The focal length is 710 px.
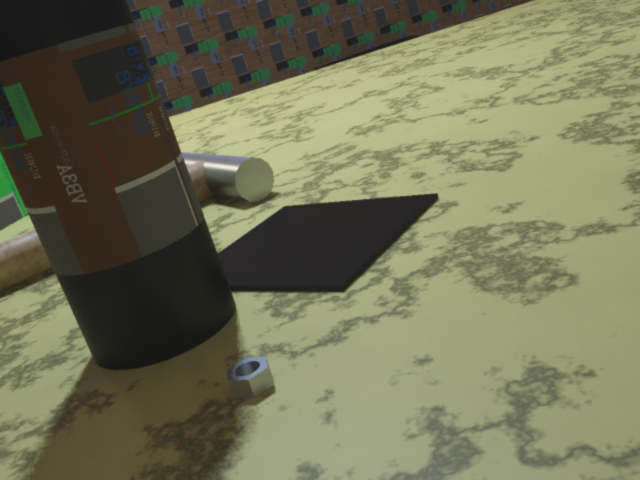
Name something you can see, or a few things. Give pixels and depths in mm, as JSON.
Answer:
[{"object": "nut", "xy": [250, 377], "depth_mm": 217}]

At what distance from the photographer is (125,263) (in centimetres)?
24.8

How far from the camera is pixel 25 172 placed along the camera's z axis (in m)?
0.24

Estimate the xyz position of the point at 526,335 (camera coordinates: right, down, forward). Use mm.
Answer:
(60, 28, 208)

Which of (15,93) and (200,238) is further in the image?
(200,238)

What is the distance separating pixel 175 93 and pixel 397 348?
2.62 metres

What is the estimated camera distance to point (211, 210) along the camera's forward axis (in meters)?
0.44

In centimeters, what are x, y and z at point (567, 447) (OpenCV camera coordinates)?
(5.6, 4.7, 16.0)

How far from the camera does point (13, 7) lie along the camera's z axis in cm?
21.9

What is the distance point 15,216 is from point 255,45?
235.2 cm

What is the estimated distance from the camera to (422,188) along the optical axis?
365 mm

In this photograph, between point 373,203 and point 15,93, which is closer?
point 15,93

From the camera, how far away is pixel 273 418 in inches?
8.08

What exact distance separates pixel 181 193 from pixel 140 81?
0.04 meters

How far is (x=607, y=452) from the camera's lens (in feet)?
0.51

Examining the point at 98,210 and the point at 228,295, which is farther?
the point at 228,295

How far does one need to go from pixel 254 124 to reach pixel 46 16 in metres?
0.49

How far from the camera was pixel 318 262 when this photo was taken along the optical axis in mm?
302
